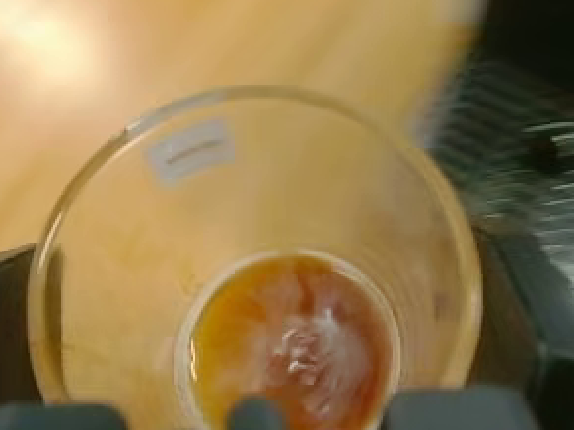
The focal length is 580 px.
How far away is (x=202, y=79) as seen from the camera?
24.6cm

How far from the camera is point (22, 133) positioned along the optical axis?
0.243 meters

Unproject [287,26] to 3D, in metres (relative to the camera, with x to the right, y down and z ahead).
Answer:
(0.000, -0.077, 0.252)

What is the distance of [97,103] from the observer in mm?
246

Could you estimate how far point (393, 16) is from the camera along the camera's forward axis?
24.9 centimetres

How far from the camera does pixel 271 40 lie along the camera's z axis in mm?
250

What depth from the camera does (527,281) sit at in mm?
88

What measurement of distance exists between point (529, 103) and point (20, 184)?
7.47 inches

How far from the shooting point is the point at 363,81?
238 mm

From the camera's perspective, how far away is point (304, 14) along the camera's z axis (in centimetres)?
25.4

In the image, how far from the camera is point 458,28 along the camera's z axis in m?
0.244

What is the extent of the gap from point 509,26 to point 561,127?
35 millimetres

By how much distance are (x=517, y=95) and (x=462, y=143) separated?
0.079 ft

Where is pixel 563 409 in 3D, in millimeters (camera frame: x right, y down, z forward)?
(36, 25, 76)

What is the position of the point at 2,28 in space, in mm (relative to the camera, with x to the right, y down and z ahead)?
(-128, -84, 266)
